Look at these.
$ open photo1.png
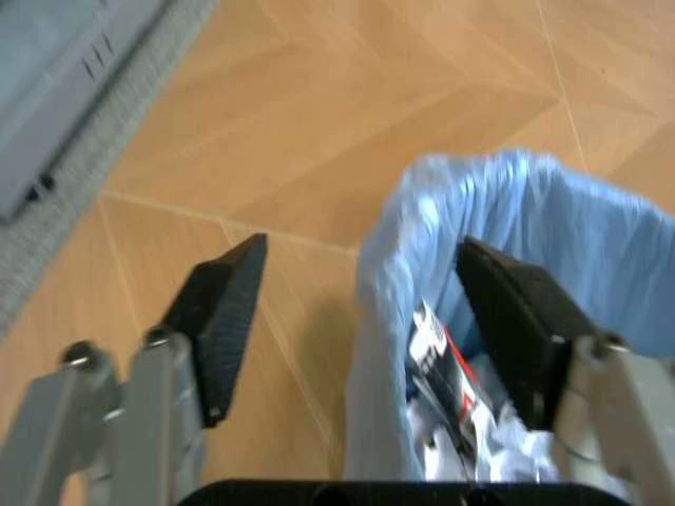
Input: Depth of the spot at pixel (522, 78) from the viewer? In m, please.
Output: Roughly 0.674 meters.
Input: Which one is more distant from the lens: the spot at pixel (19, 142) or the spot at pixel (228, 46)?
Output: The spot at pixel (228, 46).
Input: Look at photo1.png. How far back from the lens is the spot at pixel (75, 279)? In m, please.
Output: Roughly 0.420 meters.
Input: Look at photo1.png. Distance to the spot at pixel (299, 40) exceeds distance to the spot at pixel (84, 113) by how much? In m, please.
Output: Roughly 0.142 meters.
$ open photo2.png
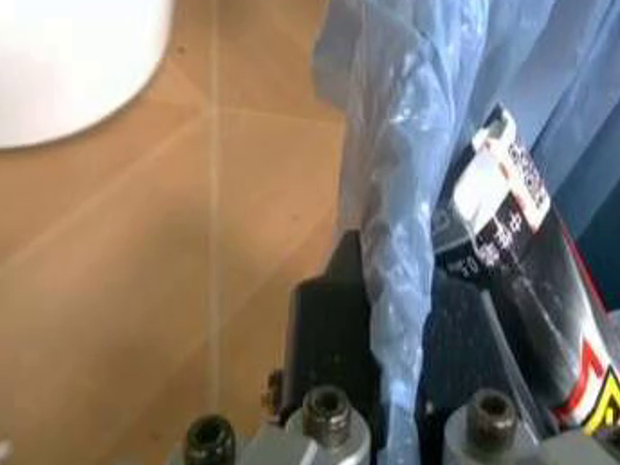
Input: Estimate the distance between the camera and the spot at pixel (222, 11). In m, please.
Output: Roughly 0.654 meters.
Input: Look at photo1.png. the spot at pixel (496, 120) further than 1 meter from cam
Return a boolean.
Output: False
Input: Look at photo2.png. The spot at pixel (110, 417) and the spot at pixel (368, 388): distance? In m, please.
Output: Roughly 0.377 meters.
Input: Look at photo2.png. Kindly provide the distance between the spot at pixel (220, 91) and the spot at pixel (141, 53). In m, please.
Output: Roughly 0.086 meters.
